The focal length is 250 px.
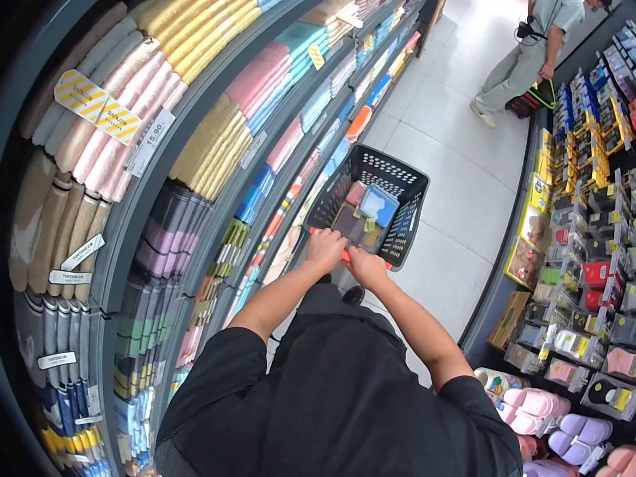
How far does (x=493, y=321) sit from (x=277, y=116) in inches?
69.26

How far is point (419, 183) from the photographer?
1.063m

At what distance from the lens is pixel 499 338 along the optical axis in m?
1.163

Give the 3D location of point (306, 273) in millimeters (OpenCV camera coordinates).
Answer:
(-26, 76, 523)

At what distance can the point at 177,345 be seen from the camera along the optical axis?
1.869ft

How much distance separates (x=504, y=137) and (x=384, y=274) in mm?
2237

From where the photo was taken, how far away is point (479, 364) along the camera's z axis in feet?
3.957

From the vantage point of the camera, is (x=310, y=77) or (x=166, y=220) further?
(x=310, y=77)

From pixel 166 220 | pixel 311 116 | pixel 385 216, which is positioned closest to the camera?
pixel 166 220

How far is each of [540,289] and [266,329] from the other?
5.176 ft

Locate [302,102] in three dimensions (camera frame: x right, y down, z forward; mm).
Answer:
(-54, -372, 598)

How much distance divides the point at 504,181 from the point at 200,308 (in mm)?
2352

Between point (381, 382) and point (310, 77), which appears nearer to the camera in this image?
point (381, 382)

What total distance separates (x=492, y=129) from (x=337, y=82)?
70.90 inches

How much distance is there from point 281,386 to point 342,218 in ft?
4.104

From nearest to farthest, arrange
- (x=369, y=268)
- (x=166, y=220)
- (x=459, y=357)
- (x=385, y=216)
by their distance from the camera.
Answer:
(x=459, y=357), (x=166, y=220), (x=369, y=268), (x=385, y=216)

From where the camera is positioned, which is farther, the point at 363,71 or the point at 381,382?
the point at 363,71

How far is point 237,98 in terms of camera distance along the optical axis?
434 millimetres

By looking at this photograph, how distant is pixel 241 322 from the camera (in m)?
0.372

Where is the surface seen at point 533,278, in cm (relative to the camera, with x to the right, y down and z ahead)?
(160.0, 29.8, 128.6)

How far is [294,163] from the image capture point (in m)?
0.847

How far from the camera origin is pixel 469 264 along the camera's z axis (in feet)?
4.941

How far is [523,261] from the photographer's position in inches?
51.48
